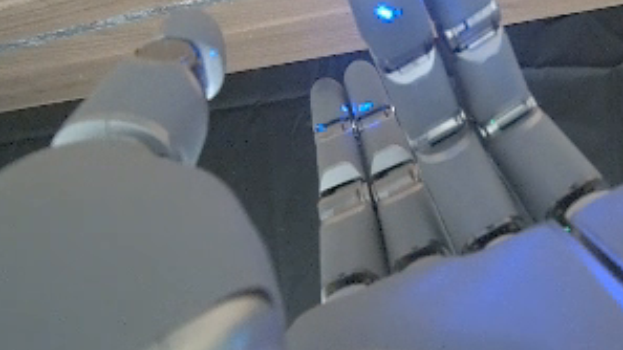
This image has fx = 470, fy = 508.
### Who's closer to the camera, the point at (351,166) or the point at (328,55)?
the point at (351,166)

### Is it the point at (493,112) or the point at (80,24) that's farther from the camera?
the point at (80,24)

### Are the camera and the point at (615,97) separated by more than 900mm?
no

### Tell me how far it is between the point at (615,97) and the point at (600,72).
about 35mm

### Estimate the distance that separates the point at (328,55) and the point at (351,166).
about 562mm

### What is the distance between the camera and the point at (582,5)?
about 512mm

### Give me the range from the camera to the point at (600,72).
about 531mm

